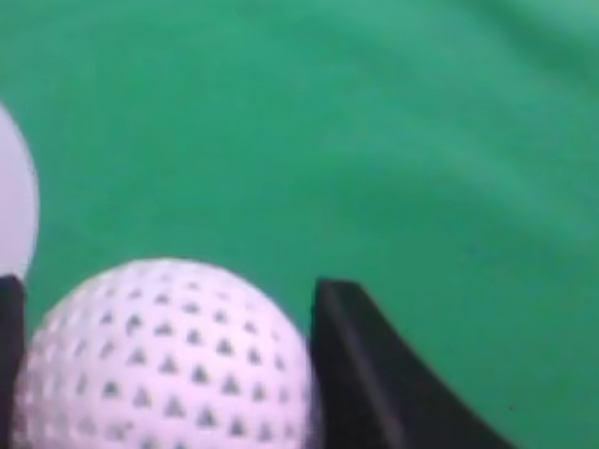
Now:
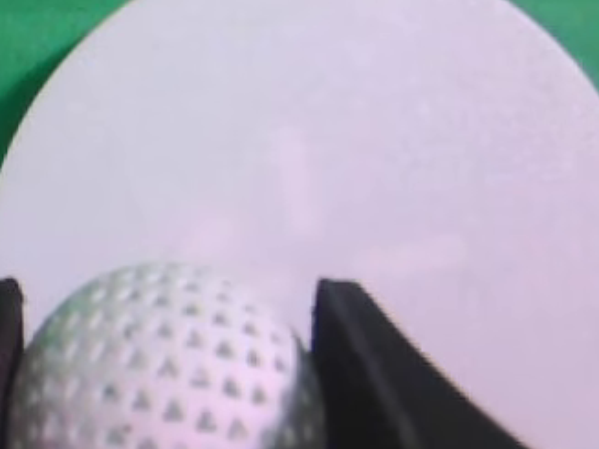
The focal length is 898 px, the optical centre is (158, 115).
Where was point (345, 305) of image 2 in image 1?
on the gripper
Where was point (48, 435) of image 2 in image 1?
moved
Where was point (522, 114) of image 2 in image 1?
out of view
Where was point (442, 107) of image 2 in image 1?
out of view
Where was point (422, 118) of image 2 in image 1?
out of view
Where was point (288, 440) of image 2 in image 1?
moved
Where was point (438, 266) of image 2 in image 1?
out of view
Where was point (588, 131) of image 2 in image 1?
out of view
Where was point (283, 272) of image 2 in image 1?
out of view
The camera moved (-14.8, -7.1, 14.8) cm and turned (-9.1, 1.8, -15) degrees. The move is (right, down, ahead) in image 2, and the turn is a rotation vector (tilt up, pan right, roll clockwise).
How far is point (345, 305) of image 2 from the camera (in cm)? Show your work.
Same point in image 1: it moves with the camera, so can't triangulate
Depth ~ 10.9 cm
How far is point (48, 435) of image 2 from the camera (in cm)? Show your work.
Same point in image 1: it moved, so can't triangulate
Depth ~ 9.7 cm
